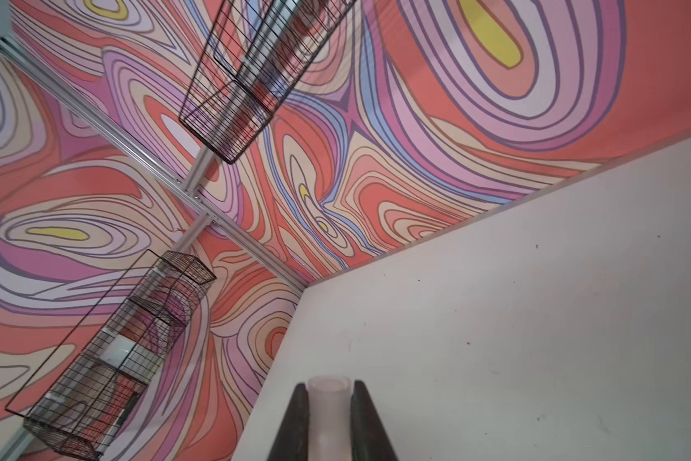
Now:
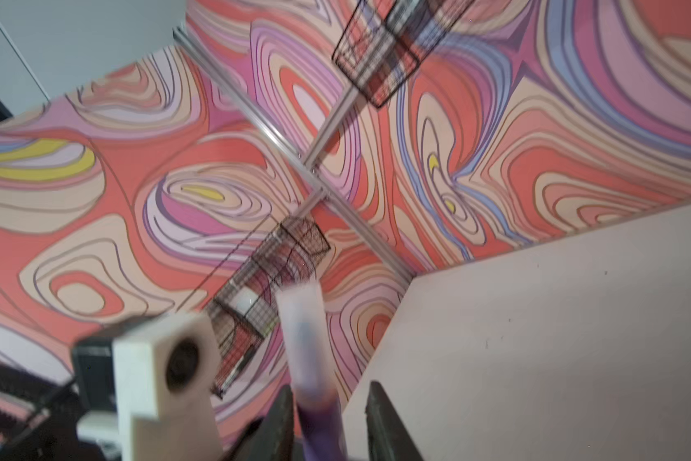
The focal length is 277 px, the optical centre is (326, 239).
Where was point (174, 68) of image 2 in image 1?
[2, 87]
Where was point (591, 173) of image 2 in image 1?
[410, 203]
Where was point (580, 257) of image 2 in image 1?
[408, 267]
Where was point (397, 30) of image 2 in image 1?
[248, 85]
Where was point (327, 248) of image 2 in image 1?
[213, 277]
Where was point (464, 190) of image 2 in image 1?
[331, 214]
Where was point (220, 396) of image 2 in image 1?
[96, 460]
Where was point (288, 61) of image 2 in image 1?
[151, 91]
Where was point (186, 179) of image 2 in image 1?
[32, 220]
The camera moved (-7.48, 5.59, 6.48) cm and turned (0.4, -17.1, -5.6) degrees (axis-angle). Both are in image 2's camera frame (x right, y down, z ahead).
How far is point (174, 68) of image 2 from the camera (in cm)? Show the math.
Same point in image 1: (2, 87)
Lens distortion: small, but non-square pixels can throw off triangulation
Depth: about 77.2 cm
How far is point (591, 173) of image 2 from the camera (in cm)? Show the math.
Same point in image 1: (410, 203)
Lens distortion: small
With the camera's turn undone = (410, 203) rotated by (-0.4, 17.1, 5.6) degrees = (516, 214)
Disparity in x = 516 - 591 = -75 px
Pixels from centre = 516 - 326 = 190 px
Depth = (focal length * move right - pixels from centre * move ahead) / disparity = (277 * (-7.48) - 190 * 6.48) / (-75) = (-2071.96 - 1231.2) / (-75) = -3303.16 / (-75) = 44.0 cm
